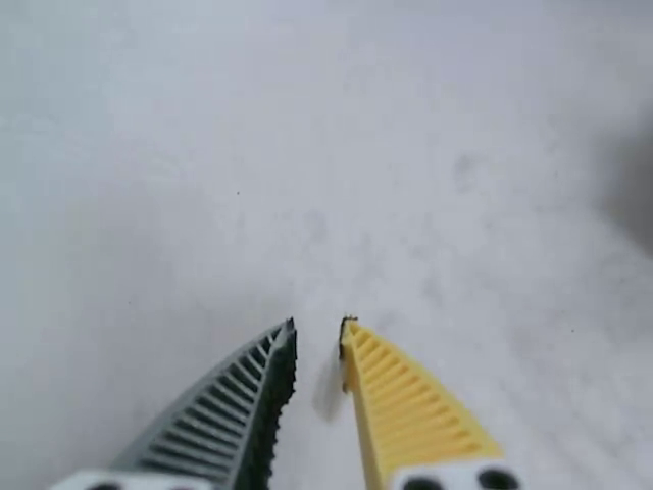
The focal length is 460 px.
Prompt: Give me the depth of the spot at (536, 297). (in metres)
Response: It's 0.183 m away.

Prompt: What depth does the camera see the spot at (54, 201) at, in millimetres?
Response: That's 223 mm.

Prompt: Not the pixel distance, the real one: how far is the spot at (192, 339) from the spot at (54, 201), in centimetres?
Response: The distance is about 10.5 cm.

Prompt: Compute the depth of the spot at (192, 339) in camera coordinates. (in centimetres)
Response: Roughly 18.4 cm from the viewpoint.

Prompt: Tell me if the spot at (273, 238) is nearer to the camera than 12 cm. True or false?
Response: false

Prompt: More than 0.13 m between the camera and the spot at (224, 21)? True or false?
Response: true

